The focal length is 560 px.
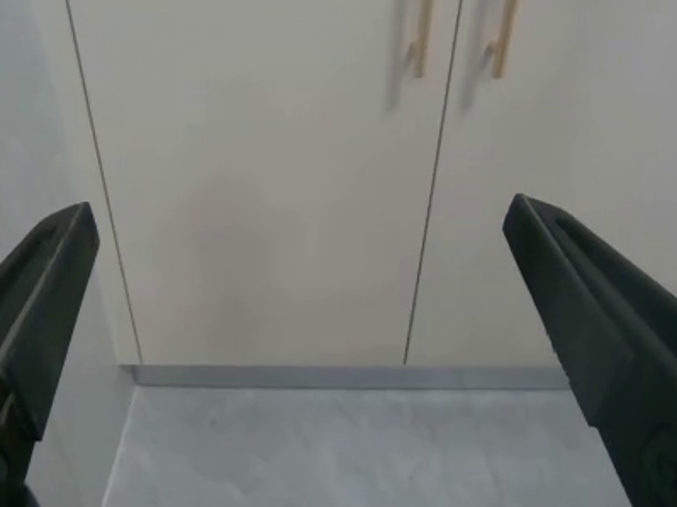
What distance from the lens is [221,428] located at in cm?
86.0

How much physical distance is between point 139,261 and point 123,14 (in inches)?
12.31

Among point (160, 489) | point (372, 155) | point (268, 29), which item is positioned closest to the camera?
point (268, 29)

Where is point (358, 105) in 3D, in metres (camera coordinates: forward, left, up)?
(0.619, -0.020, 0.164)

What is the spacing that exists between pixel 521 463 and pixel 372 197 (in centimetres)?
47.9

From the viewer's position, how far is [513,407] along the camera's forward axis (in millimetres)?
939

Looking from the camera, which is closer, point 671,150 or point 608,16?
point 608,16

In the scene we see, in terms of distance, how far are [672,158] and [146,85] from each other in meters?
0.61

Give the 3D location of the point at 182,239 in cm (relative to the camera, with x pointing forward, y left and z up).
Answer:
(69.5, 20.2, 1.8)

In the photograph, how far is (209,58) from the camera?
0.57 metres

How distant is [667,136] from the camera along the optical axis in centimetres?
68.2

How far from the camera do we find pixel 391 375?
3.044 ft

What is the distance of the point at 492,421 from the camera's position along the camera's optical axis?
3.007 ft

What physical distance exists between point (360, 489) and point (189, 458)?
0.26m

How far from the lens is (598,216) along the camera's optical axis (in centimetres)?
73.6

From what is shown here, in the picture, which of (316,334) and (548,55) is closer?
(548,55)

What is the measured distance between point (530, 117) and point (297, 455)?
566 millimetres

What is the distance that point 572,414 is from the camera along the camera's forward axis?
94.2 cm

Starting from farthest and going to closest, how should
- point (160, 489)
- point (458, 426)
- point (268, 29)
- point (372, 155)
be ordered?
point (458, 426) → point (160, 489) → point (372, 155) → point (268, 29)

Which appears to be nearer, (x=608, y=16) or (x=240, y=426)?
(x=608, y=16)

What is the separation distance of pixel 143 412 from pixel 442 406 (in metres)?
0.48

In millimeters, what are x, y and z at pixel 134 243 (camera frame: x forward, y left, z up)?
(691, 265, 13)

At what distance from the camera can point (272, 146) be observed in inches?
25.04
